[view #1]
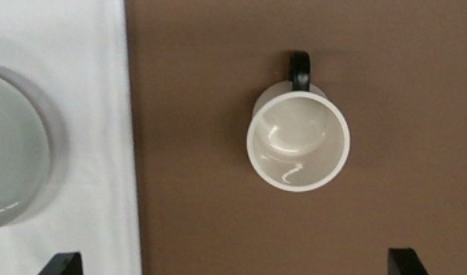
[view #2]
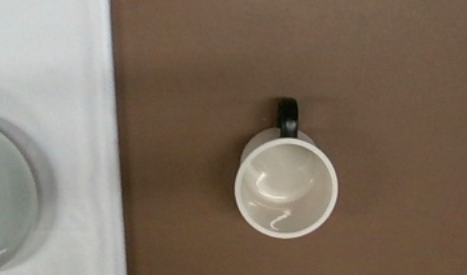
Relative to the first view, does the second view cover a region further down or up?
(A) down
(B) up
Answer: B
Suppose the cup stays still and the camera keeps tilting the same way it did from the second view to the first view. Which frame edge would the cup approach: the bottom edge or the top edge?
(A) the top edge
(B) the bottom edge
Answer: A
